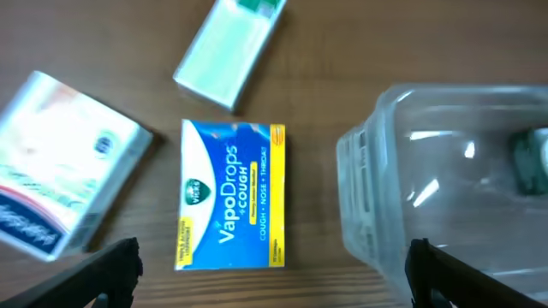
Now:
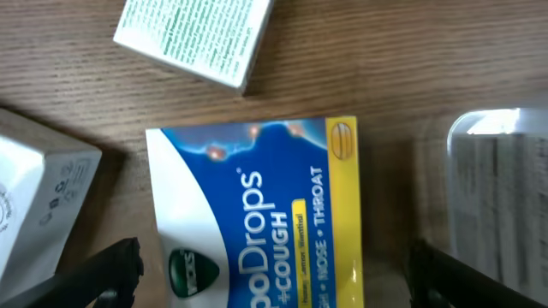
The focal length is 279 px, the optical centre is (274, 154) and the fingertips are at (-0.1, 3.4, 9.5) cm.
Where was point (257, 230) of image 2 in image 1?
[232, 174]
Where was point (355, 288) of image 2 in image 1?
[280, 212]
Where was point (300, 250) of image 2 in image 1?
[253, 187]
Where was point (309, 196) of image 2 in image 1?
[259, 161]
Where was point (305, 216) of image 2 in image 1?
[256, 170]
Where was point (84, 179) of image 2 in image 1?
[142, 146]
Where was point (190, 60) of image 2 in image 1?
[208, 92]
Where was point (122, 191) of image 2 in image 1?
[159, 157]
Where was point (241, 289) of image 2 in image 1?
[220, 204]
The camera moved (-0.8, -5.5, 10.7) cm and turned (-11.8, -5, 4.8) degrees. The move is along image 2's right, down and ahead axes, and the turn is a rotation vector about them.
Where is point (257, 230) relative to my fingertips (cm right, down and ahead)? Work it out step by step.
In image 1: (232, 174)
Lens distortion: small
Corrected for the turn = (232, 174) rotated by (11.8, 5, -4.8) degrees = (256, 119)
Parallax in y = 119 − 230 = -111 px
Pixels from centre = 119 − 154 = -35 px
Depth = (focal length × move down − pixels from centre × move ahead) ÷ parallax = (279 × (-5.5) − (-35) × 10.7) ÷ (-111) = (-1534.5 − (-374.5)) ÷ (-111) = -1160 ÷ (-111) = 10.5 cm
Right of the camera = (x − centre x) × depth ÷ focal length = (257 − 274) × 10.5 ÷ 279 = -0.6 cm
Down from the camera = (y − centre y) × depth ÷ focal length = (230 − 154) × 10.5 ÷ 279 = 2.9 cm
Offset = (right, down, depth) − fingertips = (-0.6, 2.9, 10.5) − (-0.1, 3.4, 9.5) = (-0.5, -0.5, 1.0) cm
Between the fingers? maybe
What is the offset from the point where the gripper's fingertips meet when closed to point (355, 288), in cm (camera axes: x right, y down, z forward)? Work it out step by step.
In image 1: (280, 212)
Lens distortion: small
Corrected for the turn = (280, 212) rotated by (11.8, 5, -4.8) degrees = (307, 152)
Parallax in y = 152 − 288 = -136 px
Pixels from centre = 152 − 154 = -2 px
Depth = (focal length × move down − pixels from centre × move ahead) ÷ parallax = (279 × (-5.5) − (-2) × 10.7) ÷ (-136) = (-1534.5 − (-21.4)) ÷ (-136) = -1513.1 ÷ (-136) = 11.1 cm
Right of the camera = (x − centre x) × depth ÷ focal length = (355 − 274) × 11.1 ÷ 279 = 3.2 cm
Down from the camera = (y − centre y) × depth ÷ focal length = (288 − 154) × 11.1 ÷ 279 = 5.3 cm
Offset = (right, down, depth) − fingertips = (3.2, 5.3, 11.1) − (-0.1, 3.4, 9.5) = (3.3, 1.9, 1.6) cm
Between the fingers? no
